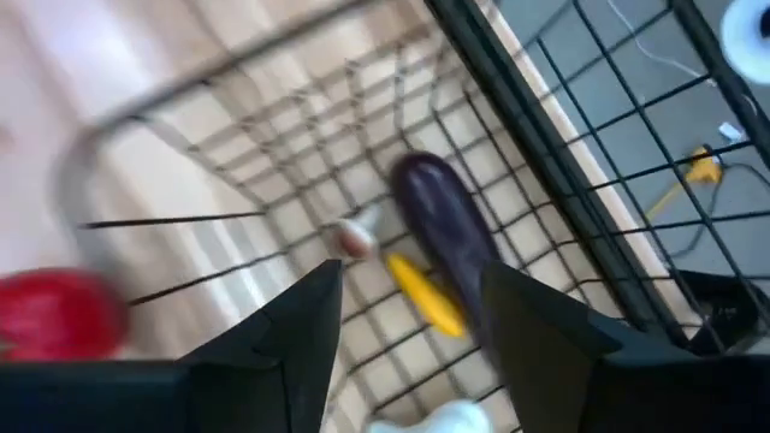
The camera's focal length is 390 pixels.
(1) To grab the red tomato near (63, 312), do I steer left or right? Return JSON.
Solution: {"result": "left"}
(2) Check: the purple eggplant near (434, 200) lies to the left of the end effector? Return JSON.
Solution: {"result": false}
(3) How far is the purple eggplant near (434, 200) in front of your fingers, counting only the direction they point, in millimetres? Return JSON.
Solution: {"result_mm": 109}
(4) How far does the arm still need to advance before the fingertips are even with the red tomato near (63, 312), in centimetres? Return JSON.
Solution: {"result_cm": 5.8}
